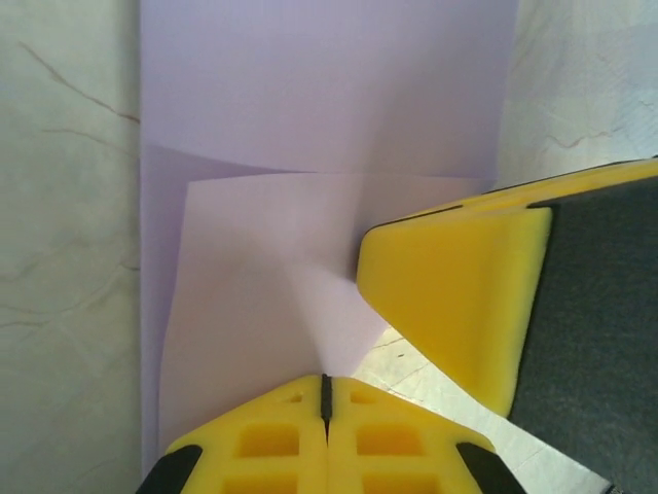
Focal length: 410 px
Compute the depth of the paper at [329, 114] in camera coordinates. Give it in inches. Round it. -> 3 inches
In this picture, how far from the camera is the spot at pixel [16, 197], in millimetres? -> 53 millimetres
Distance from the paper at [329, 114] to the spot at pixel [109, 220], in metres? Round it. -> 0.04 metres
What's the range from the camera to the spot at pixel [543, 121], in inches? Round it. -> 5 inches
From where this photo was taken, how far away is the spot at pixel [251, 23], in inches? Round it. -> 3 inches
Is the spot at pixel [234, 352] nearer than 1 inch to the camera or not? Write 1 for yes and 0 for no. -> 0
